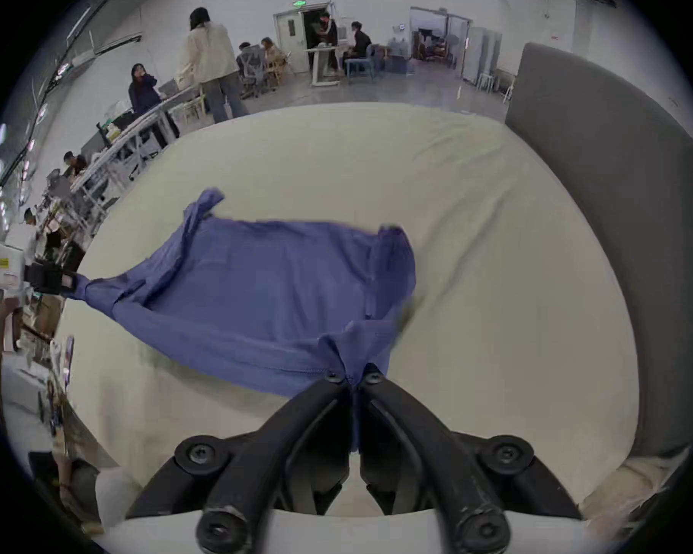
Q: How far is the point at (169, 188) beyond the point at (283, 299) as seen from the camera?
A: 0.331 meters
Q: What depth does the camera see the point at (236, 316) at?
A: 0.256 meters
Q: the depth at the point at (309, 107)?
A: 0.803 meters
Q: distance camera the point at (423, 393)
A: 0.244 meters
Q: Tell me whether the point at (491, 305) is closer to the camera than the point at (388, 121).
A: yes
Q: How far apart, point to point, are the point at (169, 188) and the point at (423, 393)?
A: 0.924 meters
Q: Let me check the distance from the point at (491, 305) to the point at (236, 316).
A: 0.376 meters
